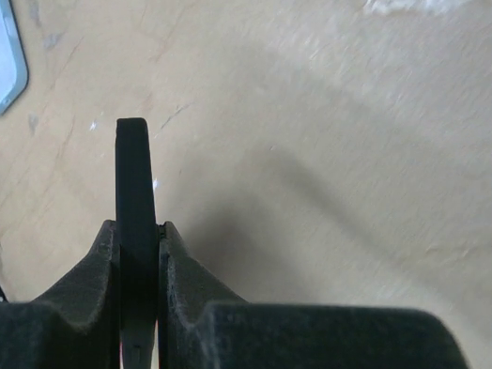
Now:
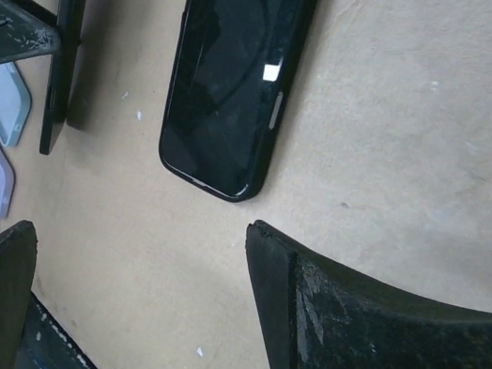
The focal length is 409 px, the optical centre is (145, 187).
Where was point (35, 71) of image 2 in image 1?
[39, 48]
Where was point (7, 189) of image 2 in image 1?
out of view
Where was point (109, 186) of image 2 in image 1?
hidden
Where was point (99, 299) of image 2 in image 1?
hidden
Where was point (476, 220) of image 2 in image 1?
out of view
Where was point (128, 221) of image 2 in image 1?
hidden
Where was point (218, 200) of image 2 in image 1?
hidden
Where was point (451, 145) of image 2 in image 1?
out of view
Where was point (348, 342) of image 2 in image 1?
on the gripper
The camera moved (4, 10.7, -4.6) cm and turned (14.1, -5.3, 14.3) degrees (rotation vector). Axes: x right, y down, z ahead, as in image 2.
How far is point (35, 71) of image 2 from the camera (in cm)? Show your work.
In image 1: (39, 48)
Lens distortion: small
Corrected for the turn = (39, 48) rotated by (-14.1, 5.3, -14.3) degrees = (65, 178)
Disparity in y = 178 - 71 = 107 px
Pixels from centre = 178 - 187 = -9 px
Depth = (focal length * move down - pixels from centre * move ahead) / disparity = (409 * 10.7 - (-9) * (-4.6)) / 107 = (4376.3 - 41.4) / 107 = 4334.9 / 107 = 40.5 cm
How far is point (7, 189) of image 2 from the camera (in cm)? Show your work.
In image 1: out of view, so can't triangulate
Depth by eye ≈ 46.4 cm
